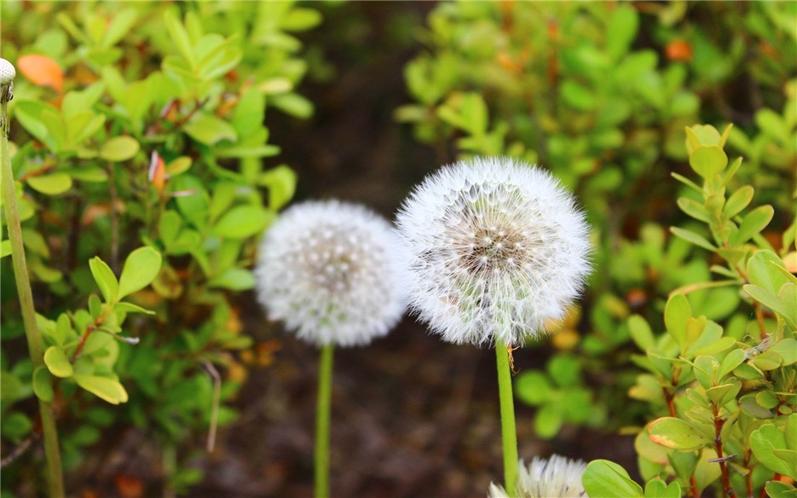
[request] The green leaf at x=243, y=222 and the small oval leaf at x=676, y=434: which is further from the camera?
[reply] the green leaf
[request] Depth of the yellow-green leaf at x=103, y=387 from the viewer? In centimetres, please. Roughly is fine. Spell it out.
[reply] twenty-seven centimetres
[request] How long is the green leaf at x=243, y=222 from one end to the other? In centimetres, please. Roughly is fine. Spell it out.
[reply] two centimetres
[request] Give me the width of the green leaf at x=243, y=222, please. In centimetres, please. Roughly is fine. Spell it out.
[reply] one centimetre
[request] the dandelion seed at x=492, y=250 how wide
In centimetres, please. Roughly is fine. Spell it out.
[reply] five centimetres
